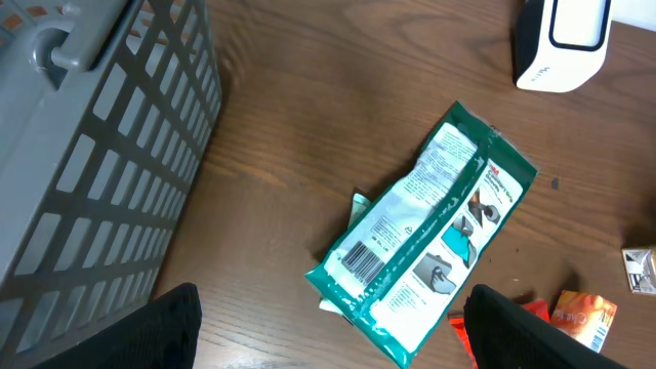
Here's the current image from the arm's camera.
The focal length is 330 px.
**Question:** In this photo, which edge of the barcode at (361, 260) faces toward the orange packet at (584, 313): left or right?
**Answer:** Right

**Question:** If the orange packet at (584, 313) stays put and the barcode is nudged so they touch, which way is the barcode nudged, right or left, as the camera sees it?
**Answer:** Right

